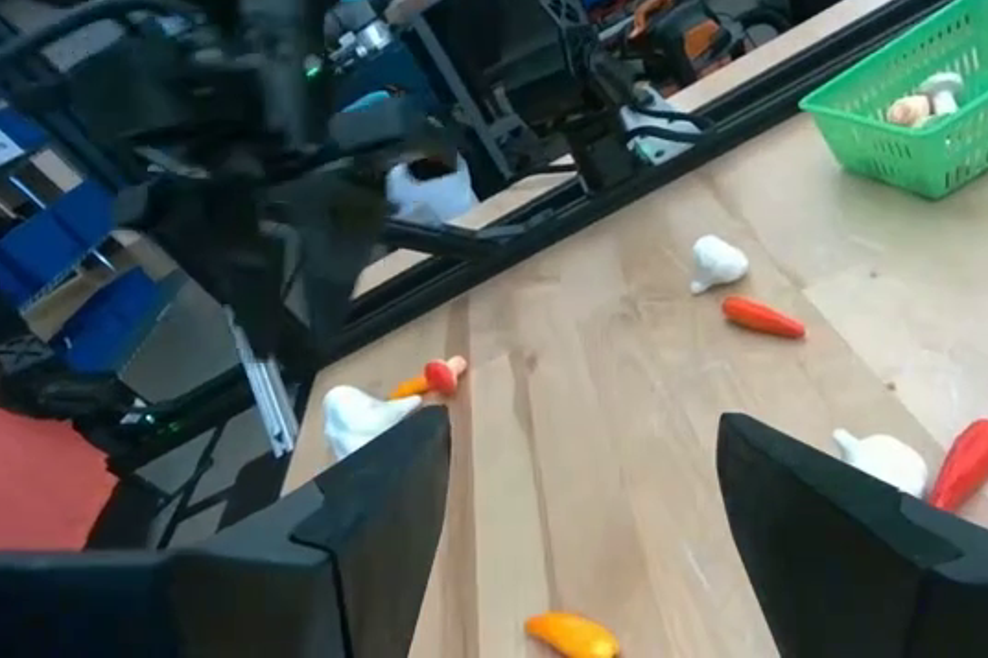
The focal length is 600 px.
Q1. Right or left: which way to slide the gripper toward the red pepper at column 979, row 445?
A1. right

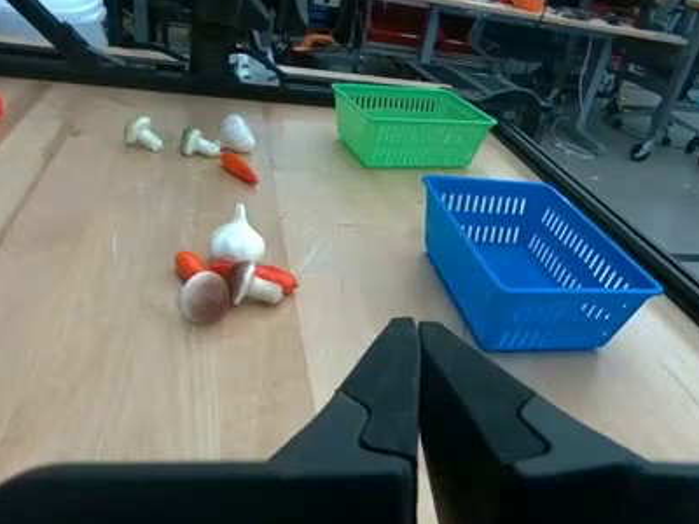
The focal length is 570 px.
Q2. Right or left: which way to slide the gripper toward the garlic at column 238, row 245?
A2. left

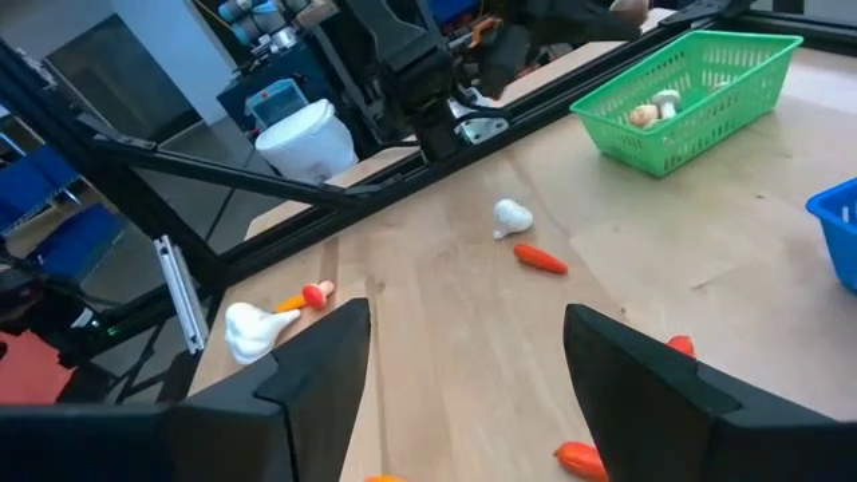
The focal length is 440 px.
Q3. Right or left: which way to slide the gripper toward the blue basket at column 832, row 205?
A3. right

